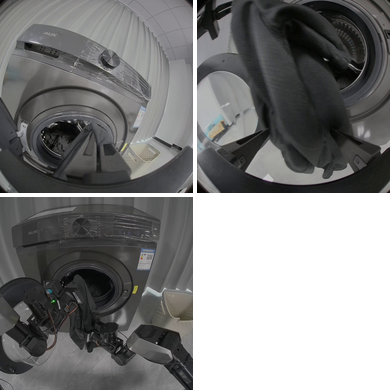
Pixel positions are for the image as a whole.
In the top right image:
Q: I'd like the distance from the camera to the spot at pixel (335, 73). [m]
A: It's about 0.294 m away.
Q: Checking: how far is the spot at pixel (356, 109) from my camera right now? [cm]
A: I'd say 13.4 cm.
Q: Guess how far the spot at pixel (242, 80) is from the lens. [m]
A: Close to 0.205 m.
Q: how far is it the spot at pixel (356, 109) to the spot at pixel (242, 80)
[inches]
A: Just about 15.1 in.
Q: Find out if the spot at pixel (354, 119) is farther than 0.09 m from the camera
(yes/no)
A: Yes
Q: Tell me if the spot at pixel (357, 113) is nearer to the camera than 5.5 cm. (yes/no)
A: No
